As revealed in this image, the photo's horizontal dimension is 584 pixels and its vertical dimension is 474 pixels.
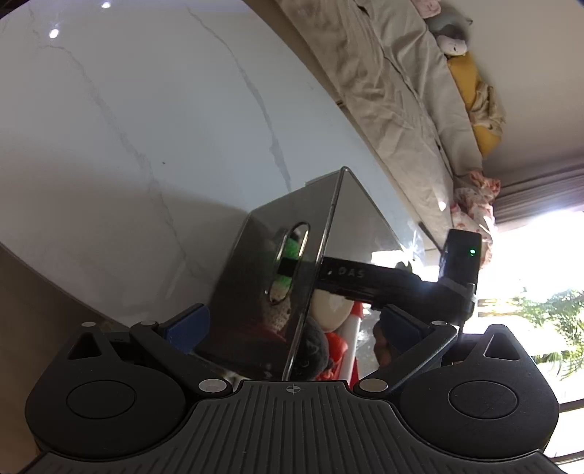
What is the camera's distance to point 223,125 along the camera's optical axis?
0.328 meters

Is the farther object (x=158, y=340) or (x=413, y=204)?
(x=413, y=204)

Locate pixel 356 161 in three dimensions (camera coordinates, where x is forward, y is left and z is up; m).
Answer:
(0.598, -0.151, 0.178)

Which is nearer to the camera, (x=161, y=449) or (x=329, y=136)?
(x=161, y=449)

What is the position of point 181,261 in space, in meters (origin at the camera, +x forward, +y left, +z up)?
(0.262, 0.110, -0.022)

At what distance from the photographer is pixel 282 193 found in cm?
39.5

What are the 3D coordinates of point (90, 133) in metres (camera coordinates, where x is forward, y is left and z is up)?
(0.199, 0.193, 0.103)

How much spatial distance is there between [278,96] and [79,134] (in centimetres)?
33.3

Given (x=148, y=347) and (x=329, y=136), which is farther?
(x=329, y=136)

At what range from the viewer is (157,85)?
0.258 m

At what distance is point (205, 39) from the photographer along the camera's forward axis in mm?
319

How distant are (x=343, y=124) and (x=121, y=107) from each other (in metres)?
0.486

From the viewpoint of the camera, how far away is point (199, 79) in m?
0.305

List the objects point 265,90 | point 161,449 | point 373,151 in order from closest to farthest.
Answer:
point 161,449 → point 265,90 → point 373,151

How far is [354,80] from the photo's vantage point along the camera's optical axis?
0.842m

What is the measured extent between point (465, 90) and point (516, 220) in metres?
0.921

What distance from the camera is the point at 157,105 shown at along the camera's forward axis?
10.18 inches

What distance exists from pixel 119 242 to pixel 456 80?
1.714m

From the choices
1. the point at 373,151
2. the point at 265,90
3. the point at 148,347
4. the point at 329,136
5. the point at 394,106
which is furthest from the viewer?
the point at 373,151

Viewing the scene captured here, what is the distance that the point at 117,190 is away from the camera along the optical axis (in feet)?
0.720

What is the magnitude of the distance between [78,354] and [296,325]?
11.6 cm

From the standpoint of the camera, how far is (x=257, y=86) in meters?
0.390

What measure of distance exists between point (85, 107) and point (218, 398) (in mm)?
288
